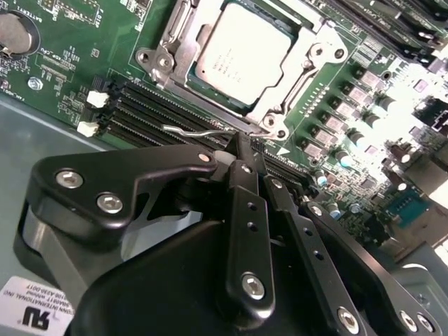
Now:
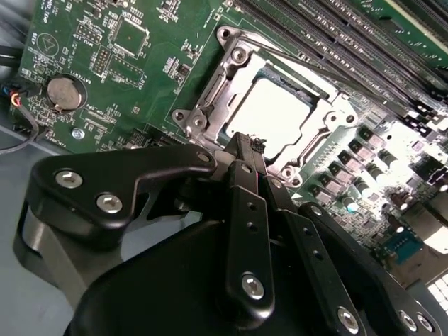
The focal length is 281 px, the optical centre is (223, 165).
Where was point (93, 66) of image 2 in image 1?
[41, 0]
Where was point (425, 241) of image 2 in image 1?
[431, 195]
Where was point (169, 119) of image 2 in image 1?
[134, 62]
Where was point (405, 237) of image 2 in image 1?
[408, 197]
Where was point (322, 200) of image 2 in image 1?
[312, 153]
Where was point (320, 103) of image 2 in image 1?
[303, 32]
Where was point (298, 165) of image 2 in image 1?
[282, 112]
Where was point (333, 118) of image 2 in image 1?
[319, 51]
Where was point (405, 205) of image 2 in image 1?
[408, 157]
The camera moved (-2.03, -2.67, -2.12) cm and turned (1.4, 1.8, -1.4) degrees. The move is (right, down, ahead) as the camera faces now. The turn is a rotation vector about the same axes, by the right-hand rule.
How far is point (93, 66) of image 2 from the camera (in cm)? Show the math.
Same point in image 1: (41, 0)
Lens distortion: small
Without the rotation = (41, 0) rotated by (-1.4, -1.8, 1.4) degrees = (35, 1)
Disparity in y = 1 − 66 = -65 px
Pixels from centre = 1 − 165 = -164 px
Depth = (focal length × move down − pixels from centre × move ahead) / disparity = (281 × (-2.67) − (-164) × (-2.12)) / (-65) = (-750.27 − 347.68) / (-65) = -1097.95 / (-65) = 16.9 cm
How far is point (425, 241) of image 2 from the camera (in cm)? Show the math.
Same point in image 1: (431, 195)
Lens distortion: small
Without the rotation = (431, 195) rotated by (-1.4, -1.8, 1.4) degrees = (417, 206)
Disparity in y = 206 − 241 = -35 px
Pixels from centre = 206 − 165 = 41 px
Depth = (focal length × move down − pixels from centre × move ahead) / disparity = (281 × (-2.67) − 41 × (-2.12)) / (-35) = (-750.27 − (-86.92)) / (-35) = -663.35 / (-35) = 19.0 cm
